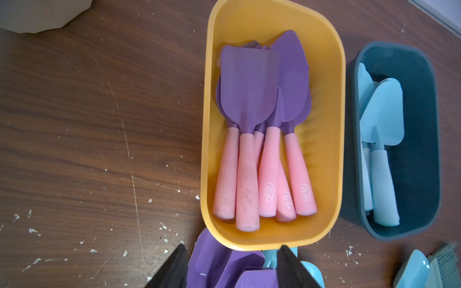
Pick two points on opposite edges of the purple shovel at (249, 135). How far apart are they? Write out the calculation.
Real span ≈ 19.8 cm
Edge pixels: (249, 231), (250, 48)
Apparent span = √((250 − 249)² + (231 − 48)²) = 183 px
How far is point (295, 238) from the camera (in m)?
0.178
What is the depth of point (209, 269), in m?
0.206
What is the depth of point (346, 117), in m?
0.215
